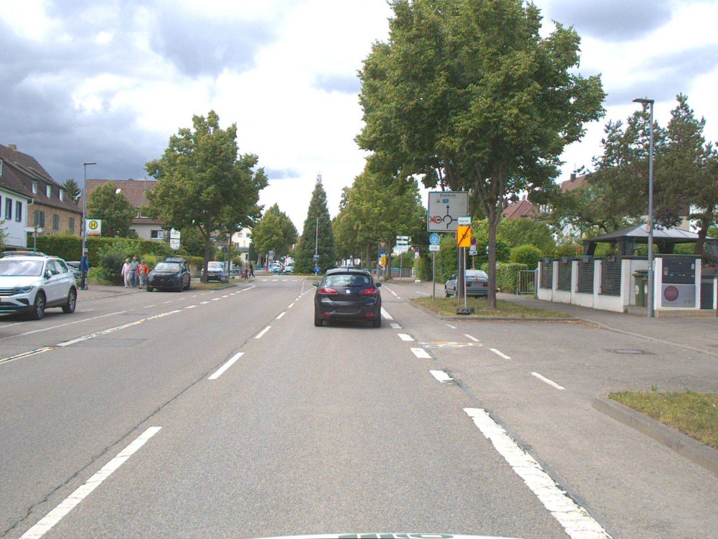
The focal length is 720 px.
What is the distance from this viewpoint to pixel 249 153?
163 feet

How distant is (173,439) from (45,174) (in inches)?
3105

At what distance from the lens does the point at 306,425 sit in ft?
23.1

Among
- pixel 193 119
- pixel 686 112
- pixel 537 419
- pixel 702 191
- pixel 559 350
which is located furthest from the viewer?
pixel 193 119

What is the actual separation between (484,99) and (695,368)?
11.4m

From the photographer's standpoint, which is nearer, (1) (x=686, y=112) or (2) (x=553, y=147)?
(1) (x=686, y=112)

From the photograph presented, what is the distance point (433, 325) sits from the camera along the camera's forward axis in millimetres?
19402

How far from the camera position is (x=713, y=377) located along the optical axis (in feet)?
34.4

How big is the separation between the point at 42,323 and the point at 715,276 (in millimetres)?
18539

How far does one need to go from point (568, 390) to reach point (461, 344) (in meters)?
5.43

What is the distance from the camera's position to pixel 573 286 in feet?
93.9

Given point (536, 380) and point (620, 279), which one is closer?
point (536, 380)

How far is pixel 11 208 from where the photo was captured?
52.4 m

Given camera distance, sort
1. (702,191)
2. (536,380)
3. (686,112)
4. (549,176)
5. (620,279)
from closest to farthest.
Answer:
(536,380) < (702,191) < (686,112) < (549,176) < (620,279)

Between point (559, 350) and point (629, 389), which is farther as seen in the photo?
point (559, 350)

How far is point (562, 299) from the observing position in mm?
30099

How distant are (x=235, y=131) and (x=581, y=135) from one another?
3188 cm

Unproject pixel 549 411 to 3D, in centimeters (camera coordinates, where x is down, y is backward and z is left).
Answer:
(146, -784, -205)

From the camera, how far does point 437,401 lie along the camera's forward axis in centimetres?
826

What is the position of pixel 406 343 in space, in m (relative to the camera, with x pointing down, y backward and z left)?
(1.43, -14.77, -0.97)

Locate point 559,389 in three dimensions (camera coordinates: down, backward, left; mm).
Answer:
(1474, -9365, -2592)

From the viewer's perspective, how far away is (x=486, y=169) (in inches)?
936

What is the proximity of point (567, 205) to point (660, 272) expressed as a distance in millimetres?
8435
